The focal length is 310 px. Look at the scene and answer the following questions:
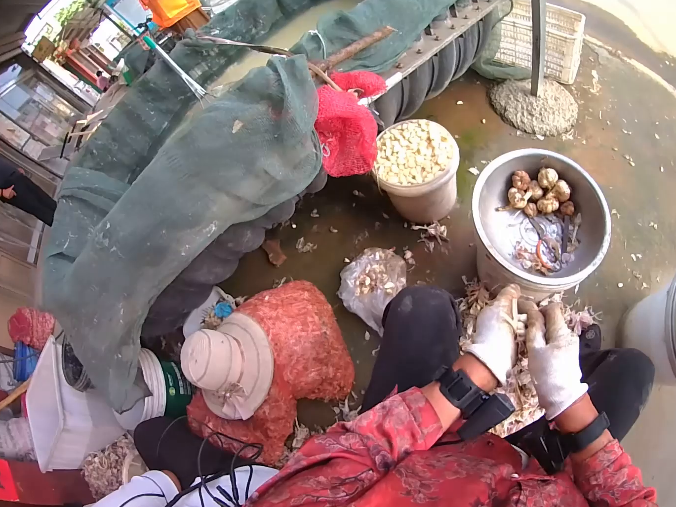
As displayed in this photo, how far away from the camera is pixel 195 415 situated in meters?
0.80

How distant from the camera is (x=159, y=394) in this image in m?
0.78

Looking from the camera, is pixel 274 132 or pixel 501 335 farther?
pixel 274 132

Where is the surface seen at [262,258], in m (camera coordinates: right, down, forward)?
(-0.302, 0.019, 1.201)

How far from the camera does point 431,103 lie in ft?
4.21

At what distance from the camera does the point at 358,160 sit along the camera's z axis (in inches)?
25.76

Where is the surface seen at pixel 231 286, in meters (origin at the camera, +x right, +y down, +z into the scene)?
(-0.438, 0.132, 1.192)

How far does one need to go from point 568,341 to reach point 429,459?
0.21 metres

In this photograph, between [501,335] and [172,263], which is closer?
[501,335]

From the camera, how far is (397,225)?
108.4 cm

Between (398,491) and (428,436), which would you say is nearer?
(398,491)

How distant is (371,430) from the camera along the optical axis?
303 mm

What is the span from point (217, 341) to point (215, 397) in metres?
0.18

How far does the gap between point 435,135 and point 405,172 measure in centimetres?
15.2

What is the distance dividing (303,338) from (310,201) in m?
0.64

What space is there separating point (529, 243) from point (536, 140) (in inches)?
29.96

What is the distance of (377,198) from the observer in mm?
1160

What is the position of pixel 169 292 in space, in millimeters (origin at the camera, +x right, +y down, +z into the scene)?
(-457, 101, 728)

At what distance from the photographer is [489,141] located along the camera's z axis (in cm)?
111.1

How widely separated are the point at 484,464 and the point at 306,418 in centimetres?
81.9

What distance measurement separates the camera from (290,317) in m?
0.83

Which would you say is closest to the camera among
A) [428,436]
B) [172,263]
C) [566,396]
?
[566,396]

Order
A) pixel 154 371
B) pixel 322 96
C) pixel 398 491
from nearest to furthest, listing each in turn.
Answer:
pixel 398 491, pixel 322 96, pixel 154 371
